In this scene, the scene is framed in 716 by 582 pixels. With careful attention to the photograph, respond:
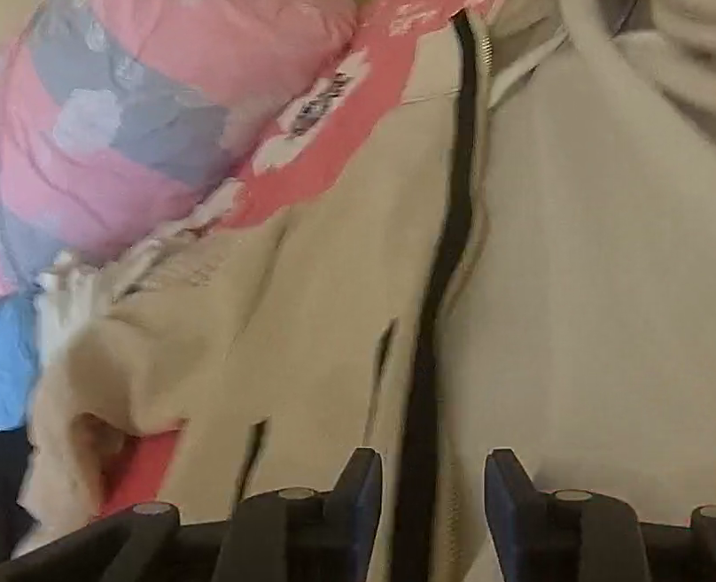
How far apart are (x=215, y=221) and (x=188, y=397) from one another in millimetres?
482

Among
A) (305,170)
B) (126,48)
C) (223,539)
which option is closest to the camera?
(223,539)

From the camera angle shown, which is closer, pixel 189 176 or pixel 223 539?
pixel 223 539

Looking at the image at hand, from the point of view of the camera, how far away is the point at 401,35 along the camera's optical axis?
78.5 cm

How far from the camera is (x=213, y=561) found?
8.4 cm

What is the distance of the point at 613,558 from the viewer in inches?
2.87

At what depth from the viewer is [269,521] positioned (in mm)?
85

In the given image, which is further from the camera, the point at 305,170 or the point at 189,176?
the point at 189,176

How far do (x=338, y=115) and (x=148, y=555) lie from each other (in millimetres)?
740

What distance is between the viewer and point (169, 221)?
99.0cm

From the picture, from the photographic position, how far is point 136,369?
1.668 feet

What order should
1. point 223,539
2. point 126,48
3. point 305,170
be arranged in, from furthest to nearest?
point 126,48 > point 305,170 > point 223,539

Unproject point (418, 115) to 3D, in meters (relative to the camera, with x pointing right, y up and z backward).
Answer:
(0.038, 0.115, -0.418)

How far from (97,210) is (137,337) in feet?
1.640

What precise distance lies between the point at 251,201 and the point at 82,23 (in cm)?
45.2

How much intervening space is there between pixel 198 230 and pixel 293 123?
207mm

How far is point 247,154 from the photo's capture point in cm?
98.9

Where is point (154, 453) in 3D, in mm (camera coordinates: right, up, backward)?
(-163, -126, -494)

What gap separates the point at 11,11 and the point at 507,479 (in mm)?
2349

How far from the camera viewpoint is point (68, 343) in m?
0.565

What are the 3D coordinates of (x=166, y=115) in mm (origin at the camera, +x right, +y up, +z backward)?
(-288, 260, -929)

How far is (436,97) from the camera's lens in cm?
41.5
